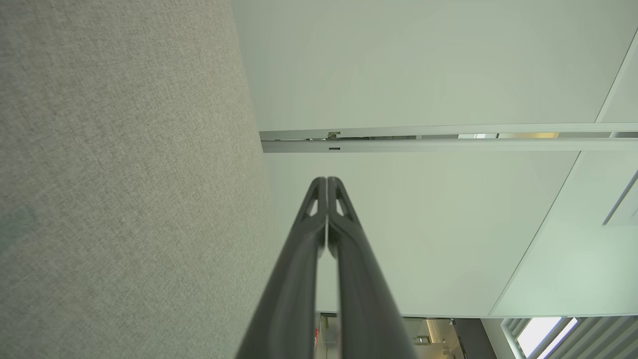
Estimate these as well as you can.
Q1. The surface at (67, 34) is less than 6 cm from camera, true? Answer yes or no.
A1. No.

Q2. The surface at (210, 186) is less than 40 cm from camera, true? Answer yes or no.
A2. Yes.

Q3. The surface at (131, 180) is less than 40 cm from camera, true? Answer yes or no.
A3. Yes.

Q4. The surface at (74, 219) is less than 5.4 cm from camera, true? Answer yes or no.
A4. No.

